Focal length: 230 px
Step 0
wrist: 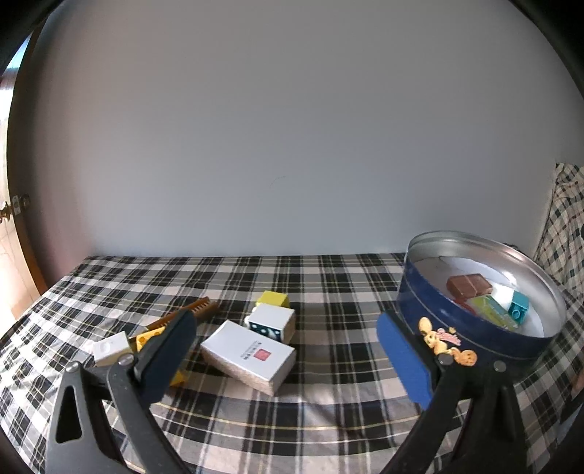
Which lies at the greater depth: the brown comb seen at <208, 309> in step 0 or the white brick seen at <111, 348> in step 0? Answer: The brown comb is deeper.
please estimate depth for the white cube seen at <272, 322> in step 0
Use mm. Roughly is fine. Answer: Somewhere near 200 millimetres.
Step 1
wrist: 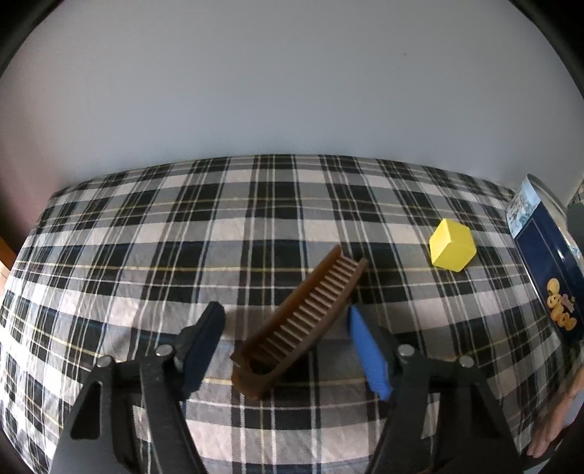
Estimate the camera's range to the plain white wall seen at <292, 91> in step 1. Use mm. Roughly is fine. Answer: I'd say 179 millimetres.
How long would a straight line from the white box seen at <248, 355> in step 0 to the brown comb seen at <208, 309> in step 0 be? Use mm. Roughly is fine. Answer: Close to 97 millimetres.
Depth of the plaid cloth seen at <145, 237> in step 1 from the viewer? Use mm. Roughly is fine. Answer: 154 millimetres.
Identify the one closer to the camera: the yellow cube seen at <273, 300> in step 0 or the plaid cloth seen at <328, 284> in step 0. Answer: Closer: the yellow cube
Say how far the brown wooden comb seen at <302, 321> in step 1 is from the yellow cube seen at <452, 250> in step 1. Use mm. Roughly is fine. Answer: That's roughly 116 millimetres.
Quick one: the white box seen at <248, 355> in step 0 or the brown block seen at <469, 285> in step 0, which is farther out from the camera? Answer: The more distant is the brown block.
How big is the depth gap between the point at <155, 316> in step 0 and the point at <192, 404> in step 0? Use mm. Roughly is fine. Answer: It's 101 millimetres deeper.
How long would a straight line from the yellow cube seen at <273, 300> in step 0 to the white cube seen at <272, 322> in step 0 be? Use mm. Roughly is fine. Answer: About 40 millimetres apart.
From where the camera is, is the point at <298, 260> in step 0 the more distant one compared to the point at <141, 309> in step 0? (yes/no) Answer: Yes.
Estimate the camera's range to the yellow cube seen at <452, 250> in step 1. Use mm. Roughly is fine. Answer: The yellow cube seen at <452, 250> in step 1 sits about 126 millimetres away.
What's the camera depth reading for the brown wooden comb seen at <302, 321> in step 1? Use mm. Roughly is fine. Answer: 105 millimetres or so.
